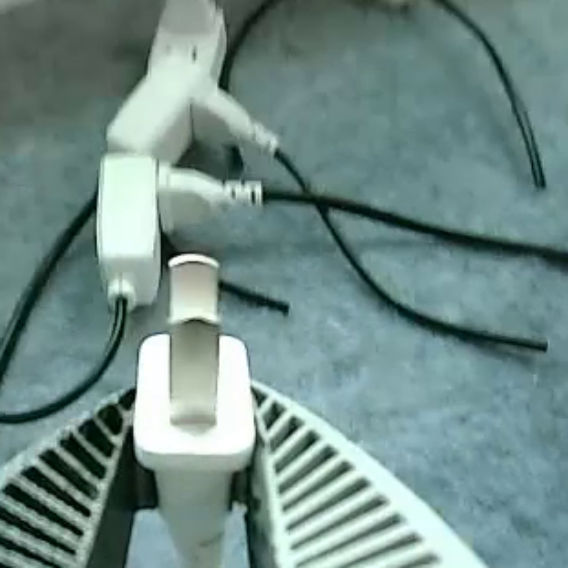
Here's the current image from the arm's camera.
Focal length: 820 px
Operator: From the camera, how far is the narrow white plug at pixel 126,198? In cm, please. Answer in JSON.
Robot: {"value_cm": 28.9}
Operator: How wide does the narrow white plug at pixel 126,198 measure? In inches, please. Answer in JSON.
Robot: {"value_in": 0.8}
